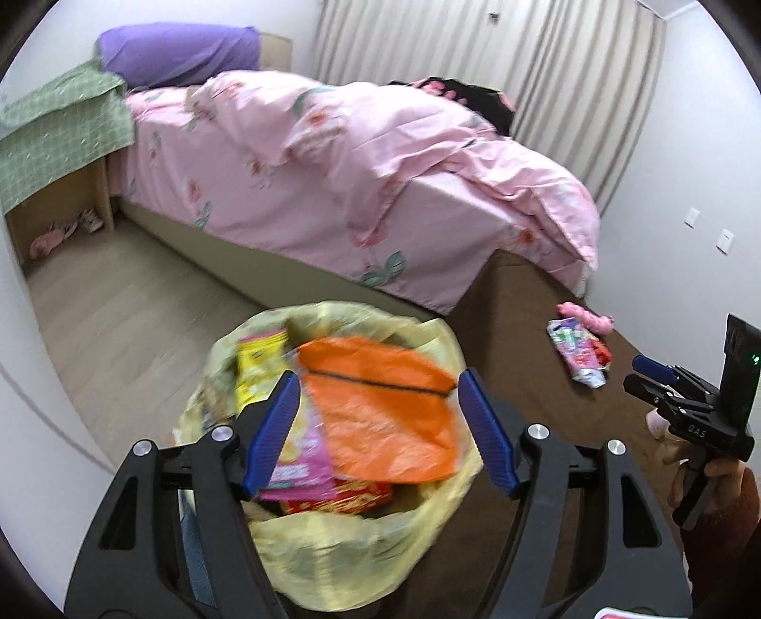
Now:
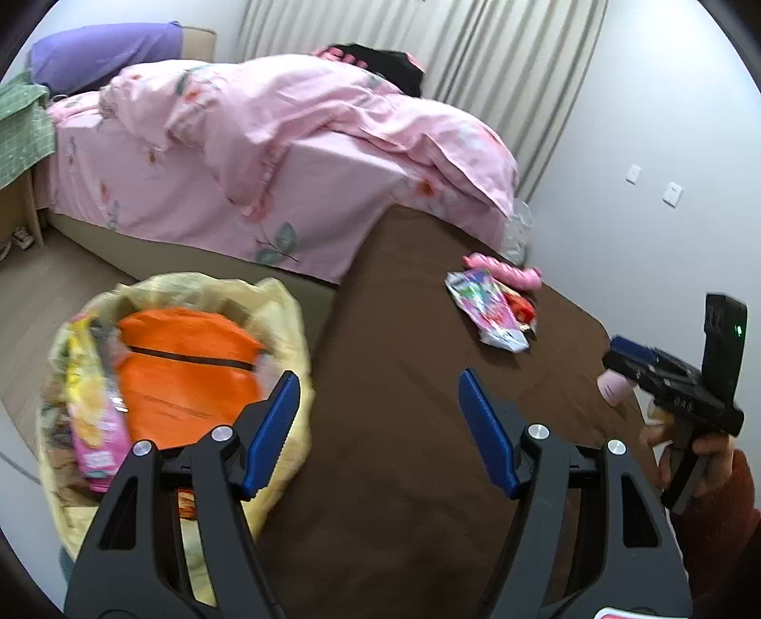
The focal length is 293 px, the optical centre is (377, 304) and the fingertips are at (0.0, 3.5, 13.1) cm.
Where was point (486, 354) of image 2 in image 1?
[574, 388]
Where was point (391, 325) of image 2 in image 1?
[518, 363]
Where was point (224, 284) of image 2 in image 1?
[392, 320]
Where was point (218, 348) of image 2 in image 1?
[413, 379]
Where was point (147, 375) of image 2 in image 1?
[332, 396]
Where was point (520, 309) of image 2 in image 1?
[600, 353]
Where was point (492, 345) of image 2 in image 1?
[579, 382]
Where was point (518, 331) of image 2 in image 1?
[598, 371]
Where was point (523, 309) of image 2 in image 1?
[602, 353]
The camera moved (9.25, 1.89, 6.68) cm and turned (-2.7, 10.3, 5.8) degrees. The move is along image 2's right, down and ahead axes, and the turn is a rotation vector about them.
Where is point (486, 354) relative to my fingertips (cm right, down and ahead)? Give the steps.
Match in image 1: (574, 388)
Lens distortion: too large to triangulate
Depth by eye ≈ 27.1 cm
Right of the camera ≈ 10.7 cm
Down from the camera ≈ 4.8 cm
Offset = (right, down, depth) − fingertips = (10.7, 4.8, 27.1) − (0.0, 3.5, 13.1) = (10.7, 1.3, 14.0) cm
Between the fingers? no
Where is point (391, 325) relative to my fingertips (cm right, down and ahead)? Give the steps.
Match in image 1: (518, 363)
Lens distortion: too large to triangulate
Depth by eye ≈ 24.6 cm
Right of the camera = (x − centre x) × depth / focal length = (391 − 377) × 24.6 / 293 = 1.2 cm
Down from the camera = (y − centre y) × depth / focal length = (325 − 304) × 24.6 / 293 = 1.8 cm
Offset = (right, down, depth) − fingertips = (1.2, 1.8, 24.6) − (0.0, 3.5, 13.1) = (1.2, -1.7, 11.5) cm
Between the fingers? no
